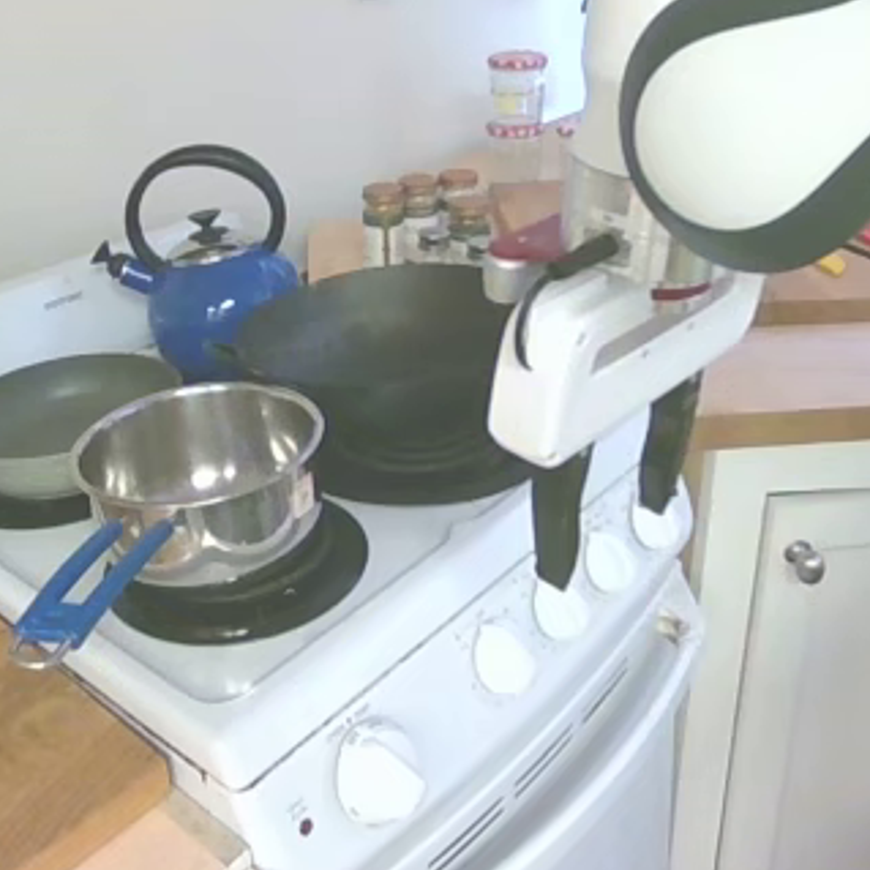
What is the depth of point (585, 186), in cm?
49.7
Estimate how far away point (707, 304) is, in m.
0.552
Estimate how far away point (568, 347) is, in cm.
46.8
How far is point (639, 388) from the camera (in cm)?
52.6
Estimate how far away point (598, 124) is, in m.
0.486
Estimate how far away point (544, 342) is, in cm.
47.2
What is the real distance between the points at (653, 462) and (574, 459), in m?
0.114
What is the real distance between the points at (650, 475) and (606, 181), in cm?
21.1
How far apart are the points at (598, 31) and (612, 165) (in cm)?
5.9
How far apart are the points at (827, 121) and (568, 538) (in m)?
0.285
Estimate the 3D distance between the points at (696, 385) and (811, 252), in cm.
24.6
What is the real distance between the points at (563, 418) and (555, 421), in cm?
0.6
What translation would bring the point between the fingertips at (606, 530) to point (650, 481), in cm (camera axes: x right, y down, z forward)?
3.0, -2.4, 1.8
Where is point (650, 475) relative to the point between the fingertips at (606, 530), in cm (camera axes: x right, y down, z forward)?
3.0, -2.8, 1.7
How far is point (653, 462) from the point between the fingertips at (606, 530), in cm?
4.9
